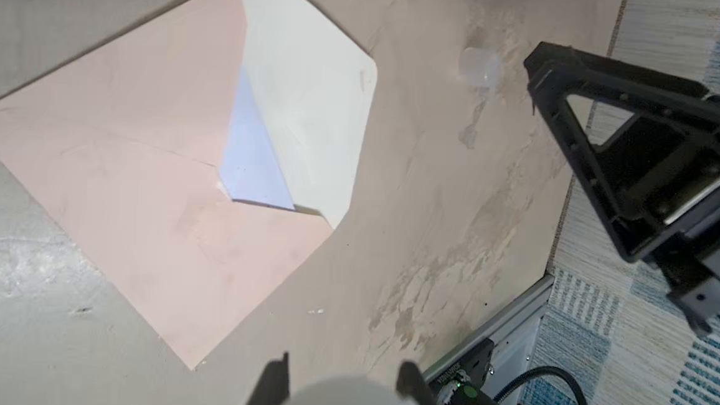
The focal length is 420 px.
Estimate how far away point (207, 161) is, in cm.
20.3
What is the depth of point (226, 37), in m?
0.191
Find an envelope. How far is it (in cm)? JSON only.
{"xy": [181, 146], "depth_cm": 19.3}
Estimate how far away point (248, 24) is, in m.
0.197
